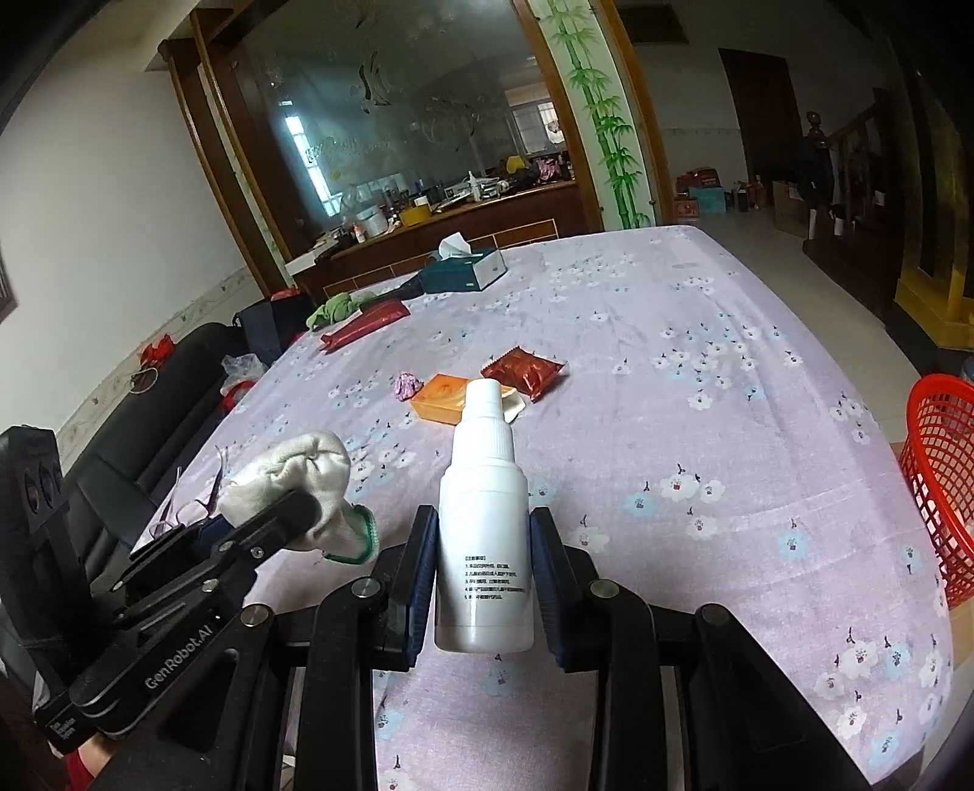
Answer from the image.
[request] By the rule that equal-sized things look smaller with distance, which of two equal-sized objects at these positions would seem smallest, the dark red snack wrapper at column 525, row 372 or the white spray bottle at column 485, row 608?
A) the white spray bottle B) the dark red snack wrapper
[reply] B
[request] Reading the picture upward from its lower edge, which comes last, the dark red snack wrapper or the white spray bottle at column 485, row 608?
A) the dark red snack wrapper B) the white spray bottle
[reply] A
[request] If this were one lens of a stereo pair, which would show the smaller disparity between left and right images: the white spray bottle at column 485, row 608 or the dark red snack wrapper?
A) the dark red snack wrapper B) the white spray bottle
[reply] A
